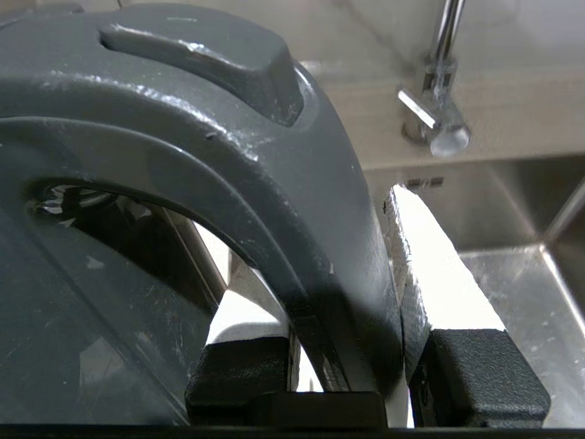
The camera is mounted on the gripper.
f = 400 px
Q: Estimate how far from the lens the surface at (531, 297) is. [inches]
A: 23.4
Q: How far do you reckon the surface at (489, 191) is from the surface at (531, 297)? [inches]
A: 8.1
Q: Estimate the camera's range to the surface at (493, 195). [inches]
A: 20.7
Q: Am I right that the surface at (534, 231) is closer to the camera than the surface at (525, 186), or not?
A: No
Q: Can you measure the surface at (568, 132) to the surface at (525, 186)? [inches]
A: 3.3
Q: How far is it from the surface at (567, 289) over to the surface at (493, 195)? [inches]
A: 8.6
